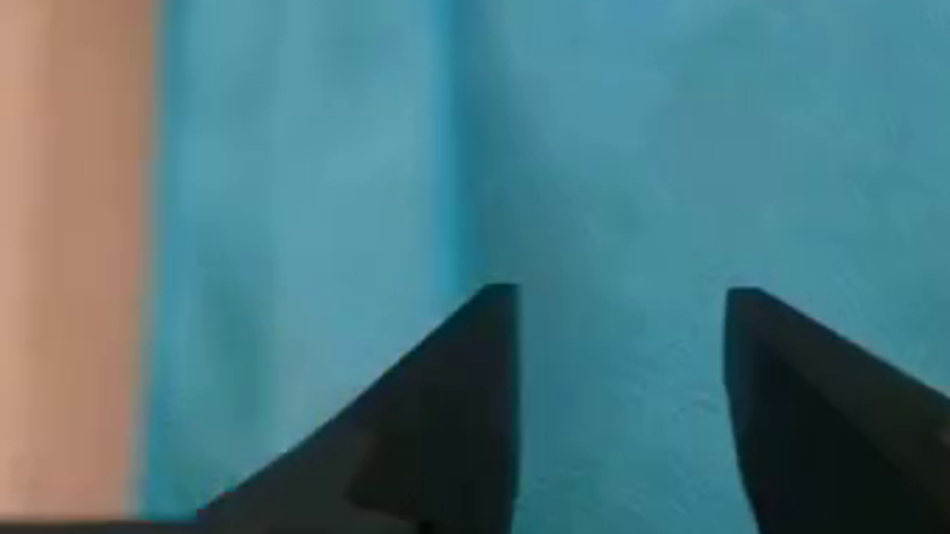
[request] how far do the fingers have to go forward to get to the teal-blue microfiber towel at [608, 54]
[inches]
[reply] 3.9in
